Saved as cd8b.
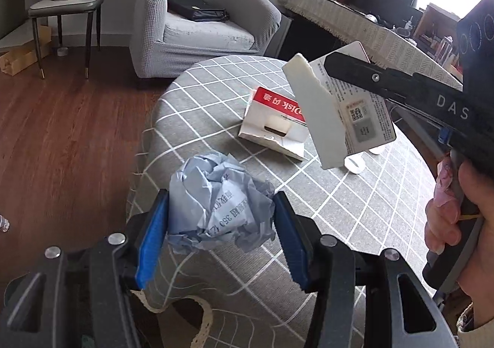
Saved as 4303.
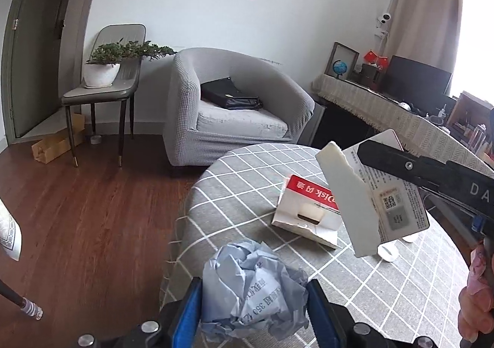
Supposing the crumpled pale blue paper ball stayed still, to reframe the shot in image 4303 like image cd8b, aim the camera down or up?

Down.

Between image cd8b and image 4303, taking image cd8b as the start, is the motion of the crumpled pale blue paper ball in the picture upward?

No.

